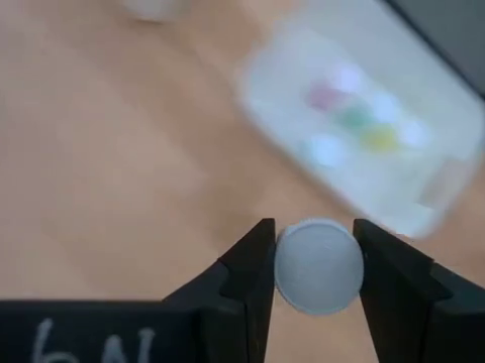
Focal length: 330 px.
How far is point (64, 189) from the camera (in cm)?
27.7
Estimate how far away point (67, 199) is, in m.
0.28
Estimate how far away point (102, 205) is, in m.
0.28
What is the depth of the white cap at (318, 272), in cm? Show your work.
Real span ≈ 2.7 cm
Endpoints: (318, 219), (318, 315)
Span in the image = 315 − 219 = 96 px
Distance from the camera = focal length × real span ÷ span in the image = 330 × 2.7 ÷ 96 = 9.3 cm
